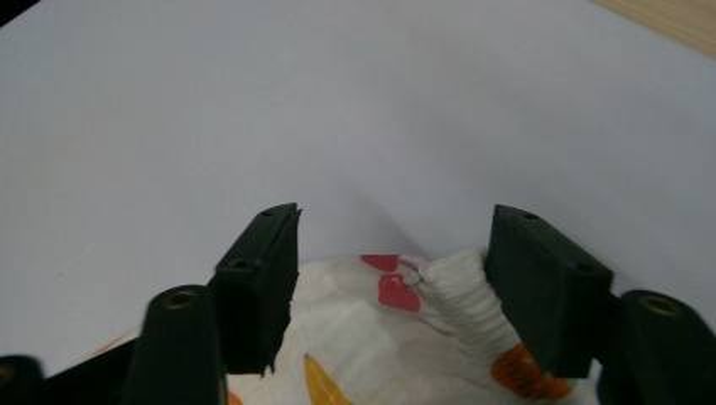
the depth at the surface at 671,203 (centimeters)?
about 11.8 cm
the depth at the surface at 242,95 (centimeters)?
about 17.8 cm
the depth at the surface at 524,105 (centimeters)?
about 14.3 cm
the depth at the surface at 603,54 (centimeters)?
about 14.3 cm
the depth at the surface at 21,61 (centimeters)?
about 23.2 cm
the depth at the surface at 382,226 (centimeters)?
about 13.6 cm
